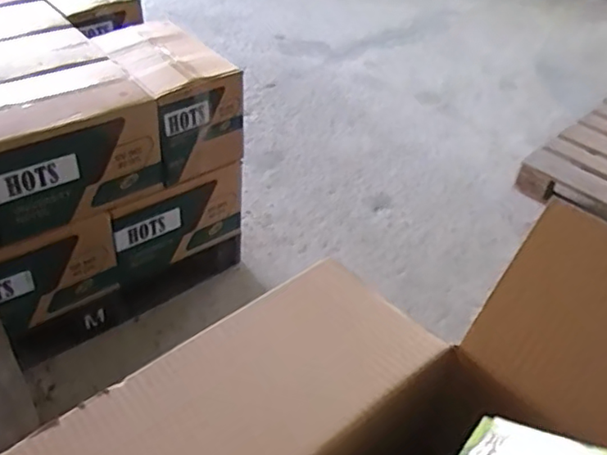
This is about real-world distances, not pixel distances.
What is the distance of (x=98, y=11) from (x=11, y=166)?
2.702 feet

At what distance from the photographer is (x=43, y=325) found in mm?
1519

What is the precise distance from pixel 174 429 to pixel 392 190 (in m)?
1.99

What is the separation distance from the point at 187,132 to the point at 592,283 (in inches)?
46.96

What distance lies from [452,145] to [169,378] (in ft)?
7.67

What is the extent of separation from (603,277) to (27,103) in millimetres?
1258

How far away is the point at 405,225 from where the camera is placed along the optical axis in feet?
7.35

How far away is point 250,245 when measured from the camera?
2.11 meters

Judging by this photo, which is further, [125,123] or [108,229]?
[108,229]

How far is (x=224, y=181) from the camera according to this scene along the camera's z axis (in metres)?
1.72

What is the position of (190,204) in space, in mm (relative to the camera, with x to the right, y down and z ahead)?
(-340, -69, 1686)

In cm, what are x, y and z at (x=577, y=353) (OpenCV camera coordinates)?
(23.5, 10.7, 51.5)

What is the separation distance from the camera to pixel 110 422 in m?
0.49

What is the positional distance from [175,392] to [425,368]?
0.754 feet

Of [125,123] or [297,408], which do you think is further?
[125,123]

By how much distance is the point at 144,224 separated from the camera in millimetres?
1595

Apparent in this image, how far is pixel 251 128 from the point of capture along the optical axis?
8.638 feet

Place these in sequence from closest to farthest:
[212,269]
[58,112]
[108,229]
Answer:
[58,112], [108,229], [212,269]

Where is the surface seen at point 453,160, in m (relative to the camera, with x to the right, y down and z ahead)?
(0.659, -0.300, 2.560)

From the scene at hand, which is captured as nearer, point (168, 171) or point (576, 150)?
point (168, 171)

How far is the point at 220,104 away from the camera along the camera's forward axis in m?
1.55

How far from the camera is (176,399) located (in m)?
0.50

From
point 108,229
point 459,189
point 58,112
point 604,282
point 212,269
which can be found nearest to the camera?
point 604,282
